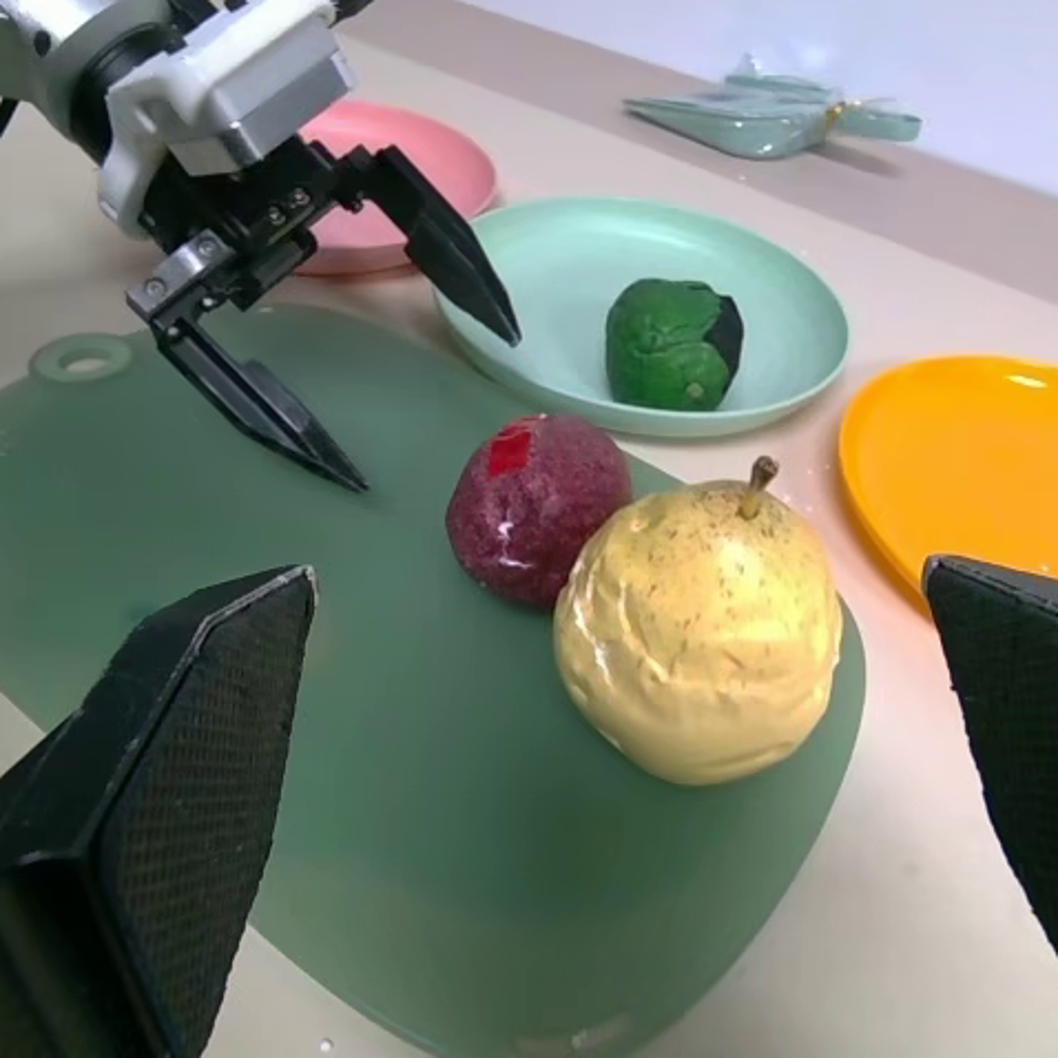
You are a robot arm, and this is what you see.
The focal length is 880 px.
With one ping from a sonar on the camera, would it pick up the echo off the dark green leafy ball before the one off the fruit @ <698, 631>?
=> no
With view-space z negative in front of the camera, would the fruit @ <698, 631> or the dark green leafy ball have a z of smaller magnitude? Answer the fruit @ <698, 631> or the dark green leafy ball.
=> the fruit
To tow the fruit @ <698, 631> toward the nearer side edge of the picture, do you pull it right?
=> yes
